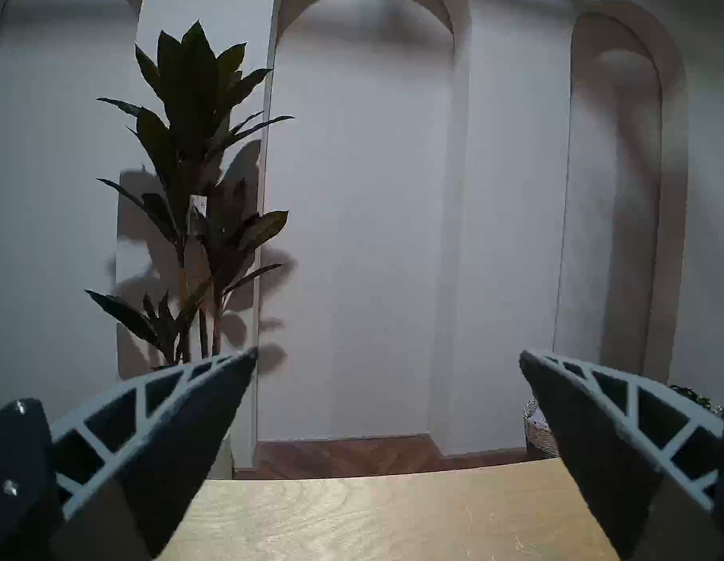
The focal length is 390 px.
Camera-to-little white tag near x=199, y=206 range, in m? 1.24 m
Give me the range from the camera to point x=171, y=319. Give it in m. 1.21 m
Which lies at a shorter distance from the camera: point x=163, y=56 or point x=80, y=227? point x=163, y=56
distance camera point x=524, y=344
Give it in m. 1.69 m
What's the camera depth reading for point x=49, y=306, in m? 1.52 m
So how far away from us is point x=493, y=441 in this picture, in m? 1.75 m
